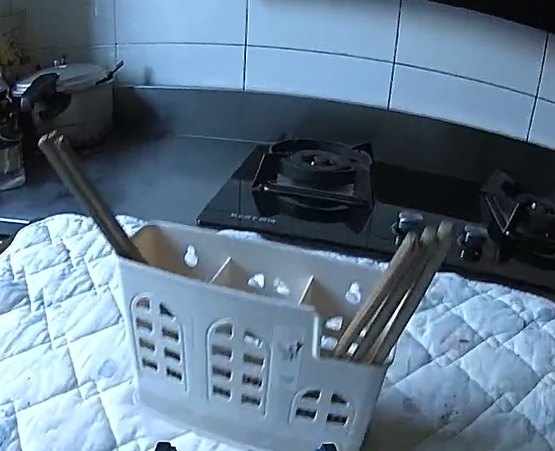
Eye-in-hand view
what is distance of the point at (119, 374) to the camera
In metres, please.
0.409 metres
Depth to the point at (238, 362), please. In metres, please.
0.317 metres
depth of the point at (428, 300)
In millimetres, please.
560 millimetres
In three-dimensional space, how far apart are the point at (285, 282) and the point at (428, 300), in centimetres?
27.1 centimetres
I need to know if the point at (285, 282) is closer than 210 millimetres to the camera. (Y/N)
N
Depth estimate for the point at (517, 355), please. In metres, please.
0.479 metres
